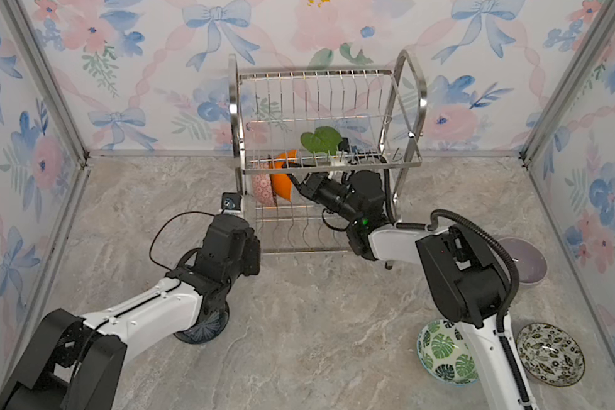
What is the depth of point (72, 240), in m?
1.072
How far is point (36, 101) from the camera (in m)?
1.074
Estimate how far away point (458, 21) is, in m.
0.989
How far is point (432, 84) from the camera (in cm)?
111.4
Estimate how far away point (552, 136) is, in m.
1.178
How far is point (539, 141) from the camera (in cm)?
120.2
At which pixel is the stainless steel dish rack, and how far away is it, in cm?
(286, 127), 120.8 cm
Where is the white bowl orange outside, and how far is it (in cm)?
(282, 183), 99.6 cm
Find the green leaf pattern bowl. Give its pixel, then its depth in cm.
(441, 348), 89.6 cm
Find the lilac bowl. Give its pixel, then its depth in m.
(532, 266), 0.969 m
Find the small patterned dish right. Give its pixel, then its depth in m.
(549, 354), 0.884 m
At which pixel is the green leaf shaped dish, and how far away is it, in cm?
(326, 138), 87.5 cm
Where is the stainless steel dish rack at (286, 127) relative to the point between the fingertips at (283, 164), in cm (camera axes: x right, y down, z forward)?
1.0, -11.2, 21.1
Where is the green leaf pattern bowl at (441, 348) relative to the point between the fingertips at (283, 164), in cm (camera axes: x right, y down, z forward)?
30.1, 36.0, -10.0
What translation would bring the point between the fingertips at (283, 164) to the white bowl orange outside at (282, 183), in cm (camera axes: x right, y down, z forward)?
-0.3, 4.1, -0.1
